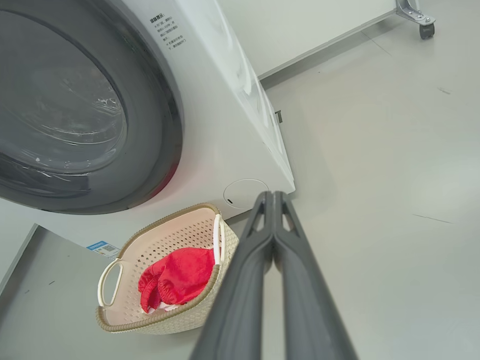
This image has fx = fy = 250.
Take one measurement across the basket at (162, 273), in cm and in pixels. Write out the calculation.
True size ≈ 25.2 cm
Edge pixels: (139, 331), (191, 207)
Apparent size = √((191 − 139)² + (331 − 207)²) = 134 px
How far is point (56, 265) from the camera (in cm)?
93.0
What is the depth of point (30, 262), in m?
1.04
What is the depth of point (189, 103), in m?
0.41
